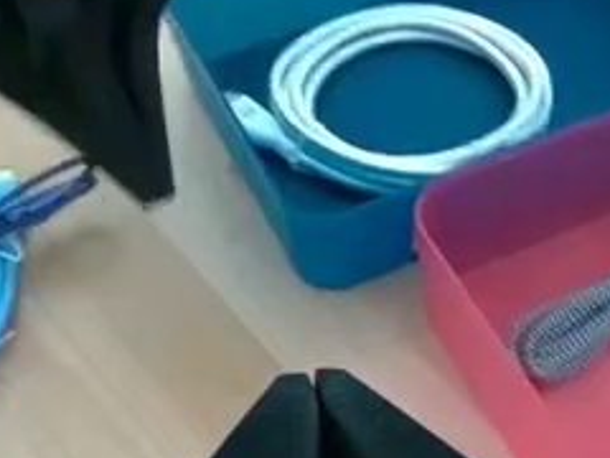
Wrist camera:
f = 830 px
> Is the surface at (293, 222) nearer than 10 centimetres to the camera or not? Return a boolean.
False
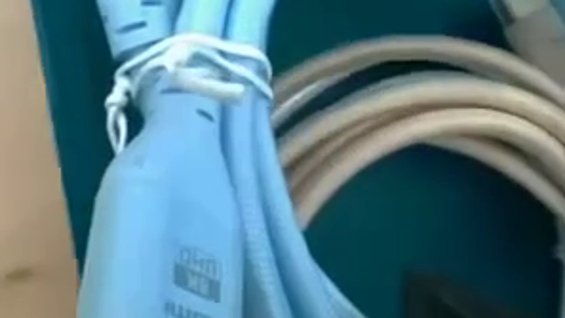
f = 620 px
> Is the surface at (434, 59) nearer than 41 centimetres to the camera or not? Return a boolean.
True
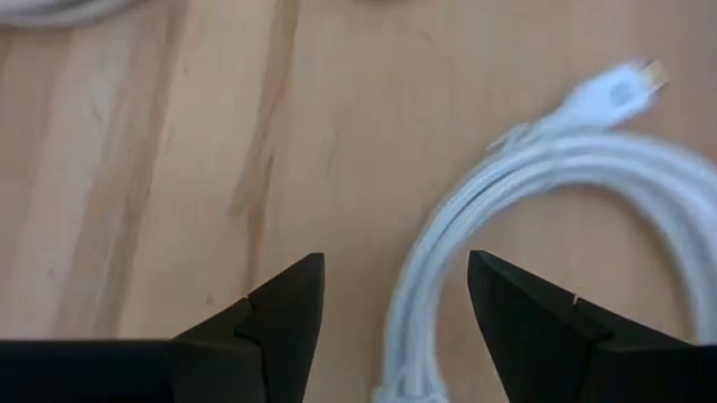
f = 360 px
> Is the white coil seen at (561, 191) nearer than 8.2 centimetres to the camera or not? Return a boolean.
False
